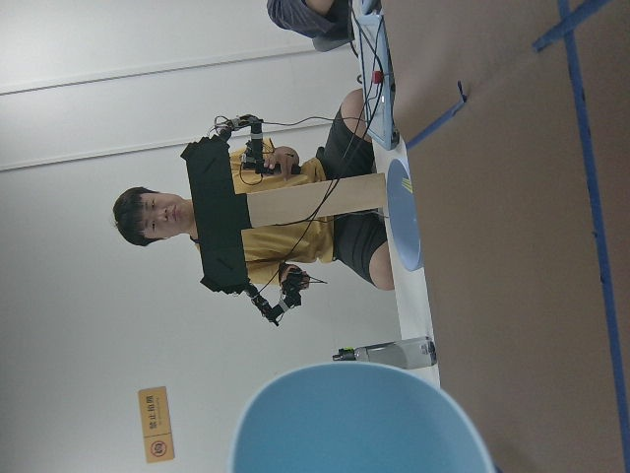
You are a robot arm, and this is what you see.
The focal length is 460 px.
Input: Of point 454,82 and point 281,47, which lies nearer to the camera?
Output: point 454,82
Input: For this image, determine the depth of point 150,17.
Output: 2.52 m
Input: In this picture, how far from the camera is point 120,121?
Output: 2.51 m
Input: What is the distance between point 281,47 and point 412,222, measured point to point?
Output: 2.03 m
